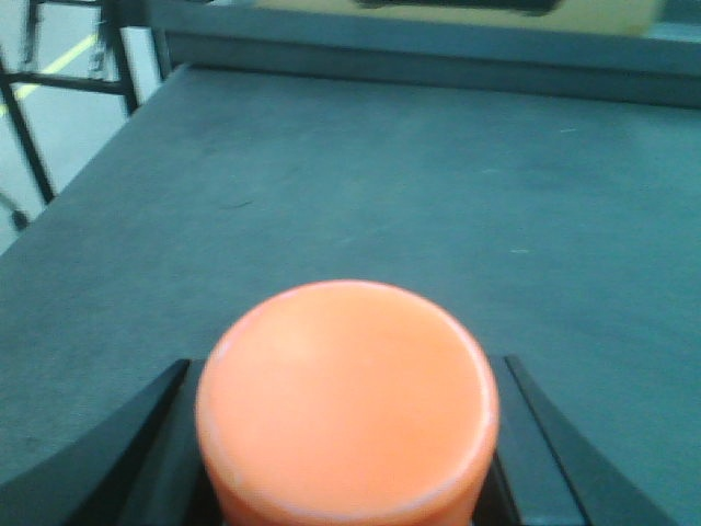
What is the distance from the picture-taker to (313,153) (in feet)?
1.835

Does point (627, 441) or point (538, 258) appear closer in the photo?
point (627, 441)

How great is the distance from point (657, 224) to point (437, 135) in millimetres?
227

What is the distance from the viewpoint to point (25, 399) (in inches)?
13.33

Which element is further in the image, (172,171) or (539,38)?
(539,38)

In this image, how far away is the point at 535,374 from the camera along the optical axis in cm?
35.7

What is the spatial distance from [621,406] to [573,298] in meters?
0.091

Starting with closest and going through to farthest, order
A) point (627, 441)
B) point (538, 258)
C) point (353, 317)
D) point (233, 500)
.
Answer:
point (233, 500) → point (353, 317) → point (627, 441) → point (538, 258)

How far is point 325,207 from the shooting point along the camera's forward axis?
490 mm

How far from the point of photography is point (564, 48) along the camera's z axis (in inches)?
24.39

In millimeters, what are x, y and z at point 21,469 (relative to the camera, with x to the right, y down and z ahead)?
(-180, 128, 306)

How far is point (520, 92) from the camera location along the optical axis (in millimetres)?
662

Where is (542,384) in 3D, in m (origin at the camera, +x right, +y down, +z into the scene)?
(0.129, 0.091, 0.351)

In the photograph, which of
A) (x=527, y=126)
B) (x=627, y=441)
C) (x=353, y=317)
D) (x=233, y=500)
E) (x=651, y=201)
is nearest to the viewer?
(x=233, y=500)

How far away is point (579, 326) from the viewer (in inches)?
15.30

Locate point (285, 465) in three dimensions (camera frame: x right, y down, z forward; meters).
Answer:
(-0.007, 0.030, 0.073)

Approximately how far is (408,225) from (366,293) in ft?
1.244

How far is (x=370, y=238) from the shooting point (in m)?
0.458

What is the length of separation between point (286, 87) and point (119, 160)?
0.744 ft

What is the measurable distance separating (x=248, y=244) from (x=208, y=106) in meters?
0.260

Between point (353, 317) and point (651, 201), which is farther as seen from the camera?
point (651, 201)

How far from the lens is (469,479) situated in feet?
0.235

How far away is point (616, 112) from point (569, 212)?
0.715 ft
